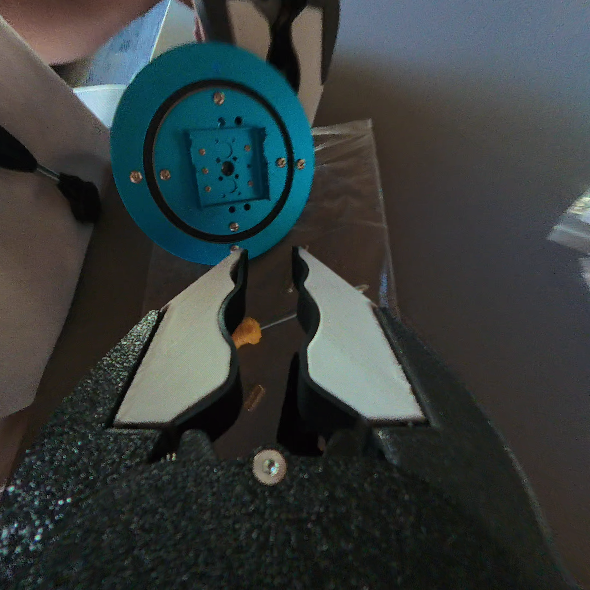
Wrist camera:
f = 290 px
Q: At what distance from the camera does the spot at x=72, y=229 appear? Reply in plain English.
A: From the lens, the spot at x=72, y=229 is about 21.4 centimeters away.
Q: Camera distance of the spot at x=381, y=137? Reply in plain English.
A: The range from the camera to the spot at x=381, y=137 is 23.2 centimeters.
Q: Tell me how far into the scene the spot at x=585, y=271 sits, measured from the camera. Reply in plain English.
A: The distance between the lens and the spot at x=585, y=271 is 19.1 centimeters.
